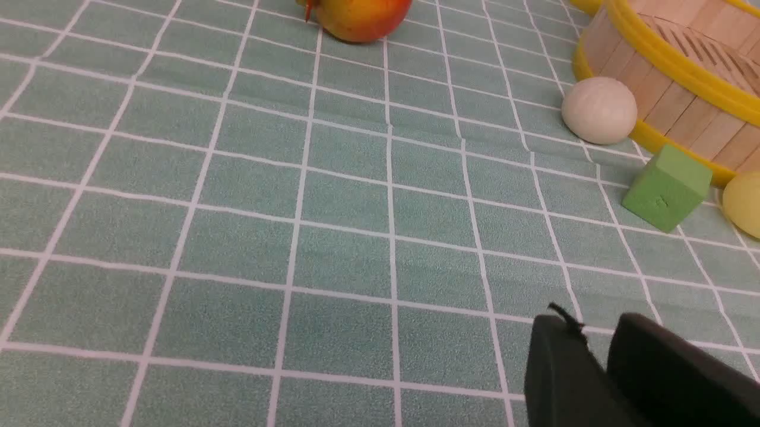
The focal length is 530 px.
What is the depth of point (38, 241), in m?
0.213
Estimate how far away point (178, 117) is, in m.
0.284
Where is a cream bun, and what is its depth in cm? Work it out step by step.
Location: (599, 110)
Opposite edges: (599, 76), (599, 144)
Size in pixels = 144 - 76 = 68 px
True size ~ 4.8 cm
Depth = focal length * true size / size in pixels = 530 * 4.8 / 68 = 37.4 cm
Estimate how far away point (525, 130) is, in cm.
37.1
